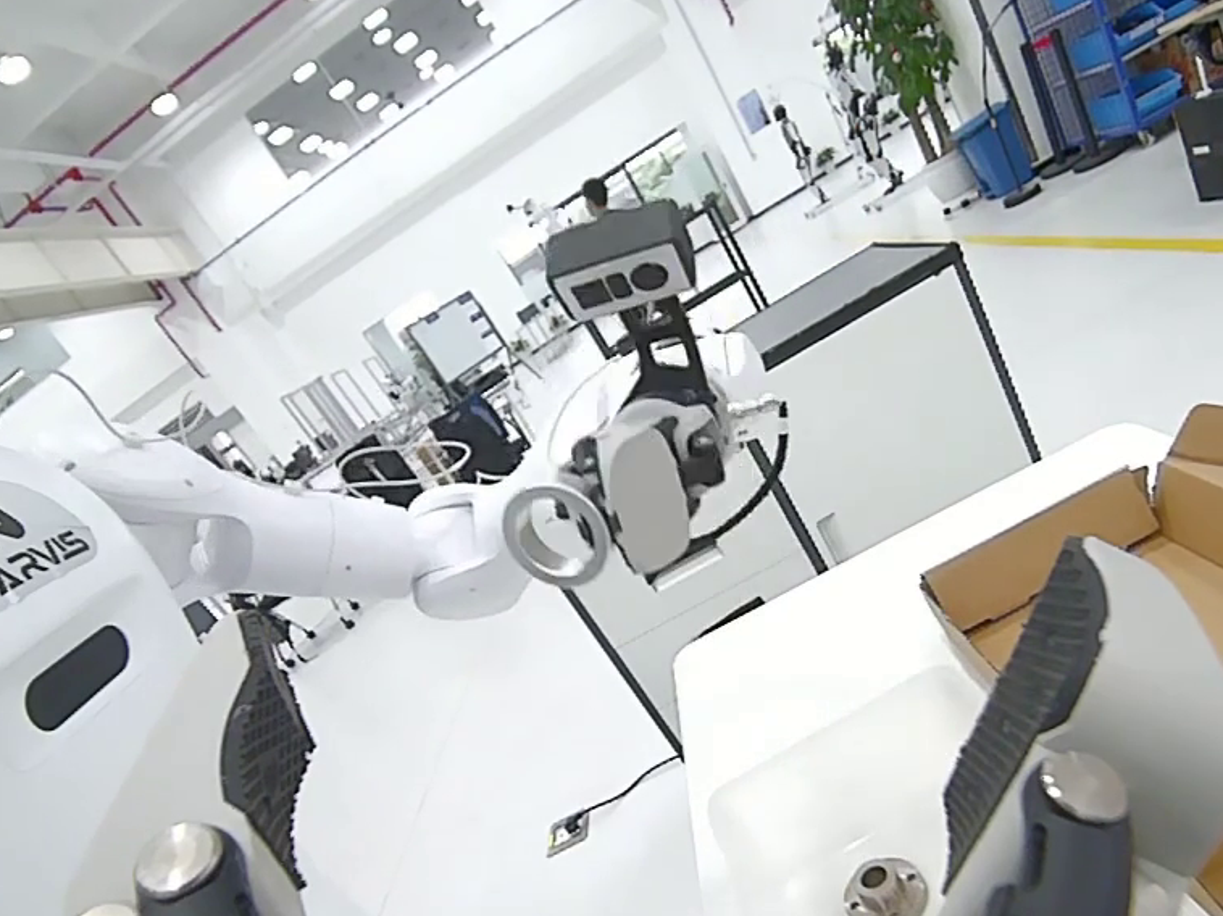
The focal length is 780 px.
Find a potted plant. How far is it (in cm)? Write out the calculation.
Position in the image: (896, 26)
Edges: (871, 66), (941, 22)
Span in pixels = sqrt((941 - 871)**2 + (66 - 22)**2) = 83 px
True span ~ 45.5 cm
Distance from the camera = focal length * true span / span in pixels = 780 * 45.5 / 83 = 427.6 cm
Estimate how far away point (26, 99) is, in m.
4.796
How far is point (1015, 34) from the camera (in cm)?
403.8
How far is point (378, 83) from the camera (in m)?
5.921
